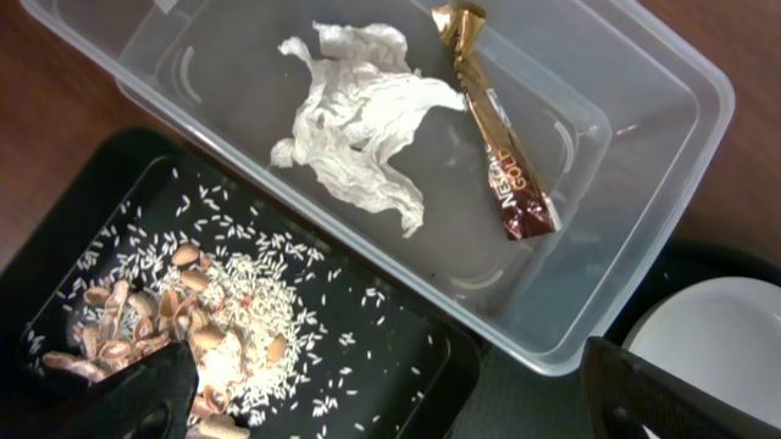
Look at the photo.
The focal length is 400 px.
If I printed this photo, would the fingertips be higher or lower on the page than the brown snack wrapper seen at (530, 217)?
lower
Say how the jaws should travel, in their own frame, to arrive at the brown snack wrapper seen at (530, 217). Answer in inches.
right 3.7, down 1.8, forward 6.8
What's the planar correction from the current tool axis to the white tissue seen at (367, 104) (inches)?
left 0.6, up 1.2
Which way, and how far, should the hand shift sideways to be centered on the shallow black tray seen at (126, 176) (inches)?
left 7.0
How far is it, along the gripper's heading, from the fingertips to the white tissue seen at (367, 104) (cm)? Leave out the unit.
17.9
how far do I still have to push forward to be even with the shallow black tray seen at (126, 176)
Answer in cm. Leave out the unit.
17.9
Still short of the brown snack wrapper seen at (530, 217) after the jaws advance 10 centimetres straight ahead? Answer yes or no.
yes
